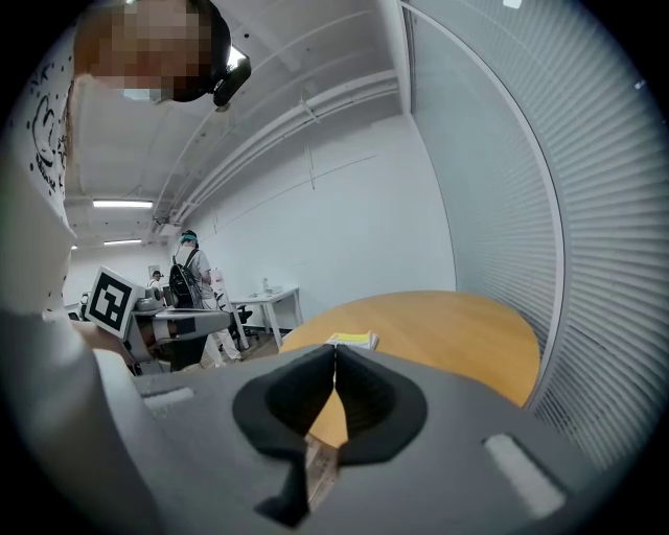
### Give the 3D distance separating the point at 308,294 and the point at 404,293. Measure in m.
1.451 m

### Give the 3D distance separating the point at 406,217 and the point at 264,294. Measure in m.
2.034 m

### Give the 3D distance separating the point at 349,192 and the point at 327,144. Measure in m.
0.829 m

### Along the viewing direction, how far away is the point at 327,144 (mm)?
1866 mm

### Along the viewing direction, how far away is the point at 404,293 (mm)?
1042 mm

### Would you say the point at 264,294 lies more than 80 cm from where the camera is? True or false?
true

